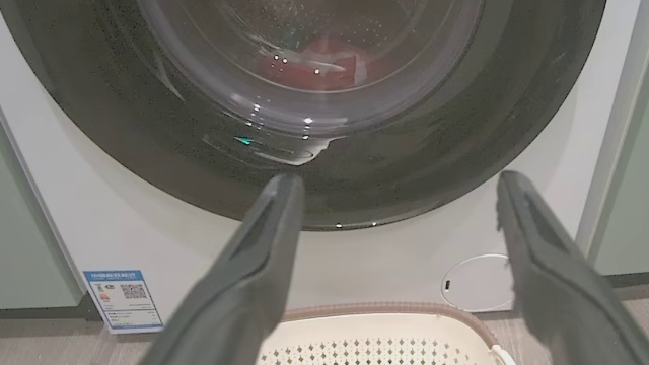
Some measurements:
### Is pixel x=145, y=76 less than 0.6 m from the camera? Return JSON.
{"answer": true}

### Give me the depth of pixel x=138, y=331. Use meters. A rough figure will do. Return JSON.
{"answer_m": 0.73}

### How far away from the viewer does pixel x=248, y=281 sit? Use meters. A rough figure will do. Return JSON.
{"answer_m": 0.08}

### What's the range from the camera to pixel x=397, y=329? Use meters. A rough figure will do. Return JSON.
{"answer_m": 0.57}

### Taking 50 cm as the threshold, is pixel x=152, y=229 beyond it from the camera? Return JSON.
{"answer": true}

